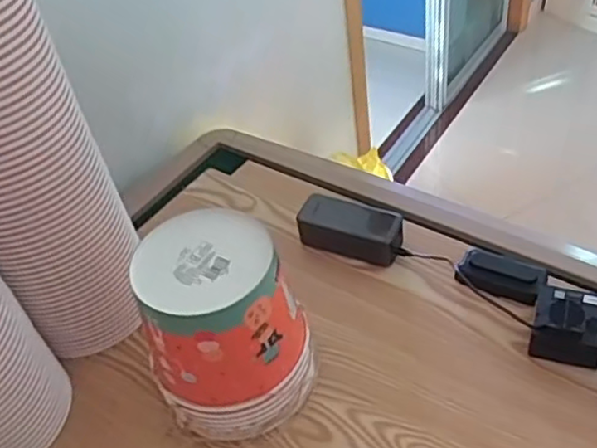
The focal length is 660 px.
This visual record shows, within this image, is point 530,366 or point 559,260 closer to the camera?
point 530,366

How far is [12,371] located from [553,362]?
0.552 m

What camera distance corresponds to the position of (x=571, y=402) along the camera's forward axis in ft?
2.188

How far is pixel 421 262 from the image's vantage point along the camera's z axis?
0.819 metres

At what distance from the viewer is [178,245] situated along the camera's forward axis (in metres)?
0.637

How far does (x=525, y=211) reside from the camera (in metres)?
2.251

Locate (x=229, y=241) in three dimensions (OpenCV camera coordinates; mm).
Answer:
(-64, 16, 638)

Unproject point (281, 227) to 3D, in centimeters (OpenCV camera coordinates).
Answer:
(-2.1, 0.5, 90.6)

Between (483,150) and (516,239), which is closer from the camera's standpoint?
(516,239)

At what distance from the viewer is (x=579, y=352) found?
691 mm

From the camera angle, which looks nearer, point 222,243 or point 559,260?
point 222,243

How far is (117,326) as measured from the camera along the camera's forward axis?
31.08 inches

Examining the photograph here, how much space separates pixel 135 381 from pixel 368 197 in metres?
0.384

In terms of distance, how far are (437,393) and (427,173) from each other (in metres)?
1.536

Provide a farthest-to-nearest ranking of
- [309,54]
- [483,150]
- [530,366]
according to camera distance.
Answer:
[483,150] > [309,54] > [530,366]

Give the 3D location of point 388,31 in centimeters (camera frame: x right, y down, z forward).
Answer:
(36.1, -76.0, 260.9)

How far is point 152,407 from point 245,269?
0.225 meters

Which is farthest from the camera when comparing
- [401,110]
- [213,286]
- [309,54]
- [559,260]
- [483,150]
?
[401,110]

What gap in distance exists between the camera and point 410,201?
0.910 m

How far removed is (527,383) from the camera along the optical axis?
0.692 metres

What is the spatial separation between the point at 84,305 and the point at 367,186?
0.405m

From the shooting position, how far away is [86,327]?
773 millimetres

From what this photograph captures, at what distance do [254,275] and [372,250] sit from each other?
260 mm
